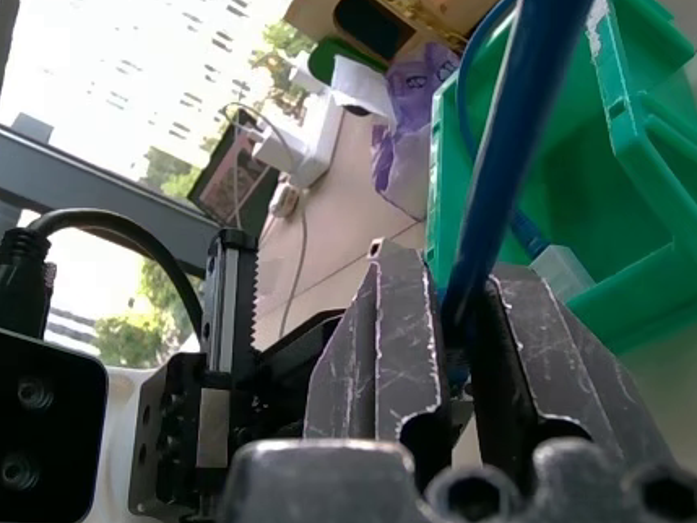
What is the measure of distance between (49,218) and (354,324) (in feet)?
0.44

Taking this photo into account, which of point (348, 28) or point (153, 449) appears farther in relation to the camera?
point (348, 28)

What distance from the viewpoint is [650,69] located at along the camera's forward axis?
0.25 metres

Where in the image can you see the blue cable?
(525,116)

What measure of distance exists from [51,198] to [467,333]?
46.50 inches

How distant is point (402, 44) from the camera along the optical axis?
53.7 centimetres

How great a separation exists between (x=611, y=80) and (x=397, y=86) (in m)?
0.26

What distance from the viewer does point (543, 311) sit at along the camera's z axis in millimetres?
78

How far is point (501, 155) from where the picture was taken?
6.5cm

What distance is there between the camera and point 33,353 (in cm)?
15.4

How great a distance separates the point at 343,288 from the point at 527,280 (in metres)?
0.50

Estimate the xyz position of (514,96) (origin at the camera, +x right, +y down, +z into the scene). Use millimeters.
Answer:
(16, -16, 61)

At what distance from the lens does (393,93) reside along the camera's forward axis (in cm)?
47.3

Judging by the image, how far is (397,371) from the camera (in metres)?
0.07

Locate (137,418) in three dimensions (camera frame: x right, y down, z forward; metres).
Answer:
(-0.061, 0.046, 0.191)

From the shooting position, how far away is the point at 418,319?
2.95 inches

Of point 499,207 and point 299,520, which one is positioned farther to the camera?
point 499,207

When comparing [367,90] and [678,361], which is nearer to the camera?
[678,361]
